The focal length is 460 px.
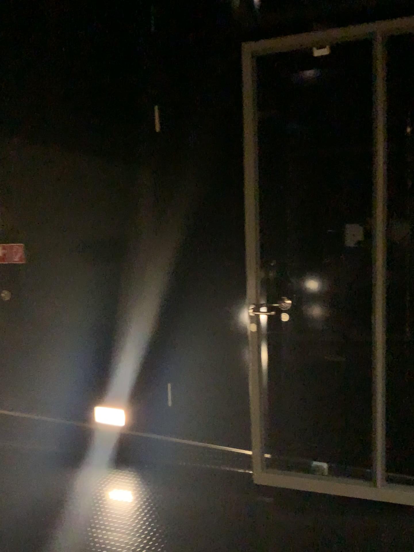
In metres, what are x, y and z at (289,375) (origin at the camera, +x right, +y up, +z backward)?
(0.51, -0.64, -2.81)

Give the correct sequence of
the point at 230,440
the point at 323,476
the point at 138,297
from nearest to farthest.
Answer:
the point at 323,476, the point at 230,440, the point at 138,297

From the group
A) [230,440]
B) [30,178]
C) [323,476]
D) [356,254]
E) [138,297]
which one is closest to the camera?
[356,254]

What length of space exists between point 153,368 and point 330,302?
4.34 ft

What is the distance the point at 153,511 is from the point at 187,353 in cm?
96

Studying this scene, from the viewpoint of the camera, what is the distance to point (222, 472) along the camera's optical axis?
2.92m

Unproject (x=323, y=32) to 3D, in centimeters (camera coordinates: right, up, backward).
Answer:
(60, 122, -236)

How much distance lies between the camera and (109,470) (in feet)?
10.4

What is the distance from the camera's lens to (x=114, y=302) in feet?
10.8

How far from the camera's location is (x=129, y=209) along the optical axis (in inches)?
123

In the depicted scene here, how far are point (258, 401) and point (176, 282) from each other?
93cm

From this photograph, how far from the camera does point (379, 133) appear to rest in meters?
2.33

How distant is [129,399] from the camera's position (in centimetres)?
330

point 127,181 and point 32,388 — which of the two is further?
point 32,388

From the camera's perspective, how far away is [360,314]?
250 cm

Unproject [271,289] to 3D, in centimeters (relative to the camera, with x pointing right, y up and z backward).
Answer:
(40, -11, -278)

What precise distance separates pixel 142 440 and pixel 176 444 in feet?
0.93

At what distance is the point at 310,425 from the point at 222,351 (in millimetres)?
696

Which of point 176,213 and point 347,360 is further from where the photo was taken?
point 176,213

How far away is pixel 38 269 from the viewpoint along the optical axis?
3.53 metres

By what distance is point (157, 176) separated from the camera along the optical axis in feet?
9.97

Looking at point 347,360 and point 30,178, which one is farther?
point 30,178

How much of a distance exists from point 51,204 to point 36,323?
3.04 feet
